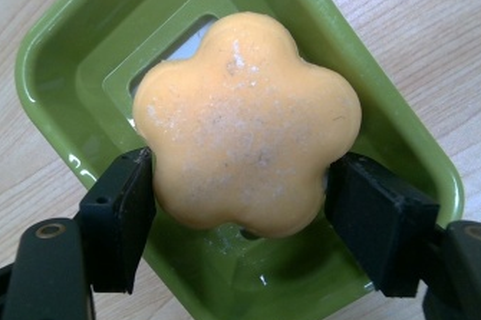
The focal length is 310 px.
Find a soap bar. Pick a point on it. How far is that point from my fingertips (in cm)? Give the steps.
Where the fingertips would meet: pixel (237, 172), depth ≈ 11.2 cm
Soap bar: pixel (249, 114), depth ≈ 7.3 cm
Forward = object depth - fingertip depth = 7.3 - 11.2 = -3.9 cm
Right of the fingertips ≈ -0.1 cm
Down from the fingertips ≈ -1.4 cm
Distance = √(forward² + right² + down²) = √((-3.9)² + (-0.1)² + (-1.4)²) = 4.1 cm
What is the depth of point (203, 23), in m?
0.11
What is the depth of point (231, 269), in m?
0.13
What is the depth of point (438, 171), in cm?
8.7
